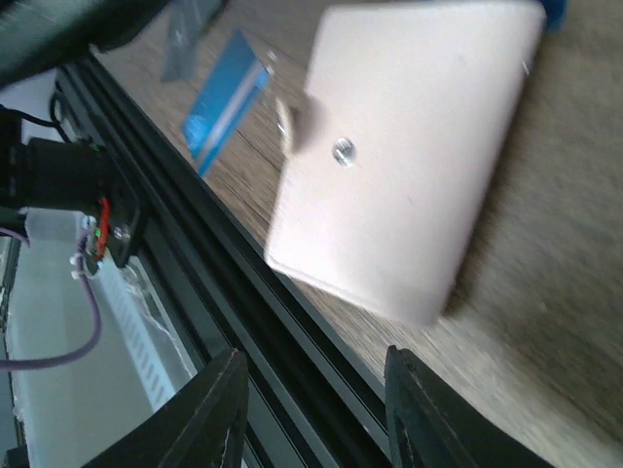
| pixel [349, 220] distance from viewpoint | 0.139 m |
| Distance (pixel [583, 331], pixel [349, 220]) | 0.079 m |
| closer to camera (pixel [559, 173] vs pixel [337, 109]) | pixel [559, 173] |
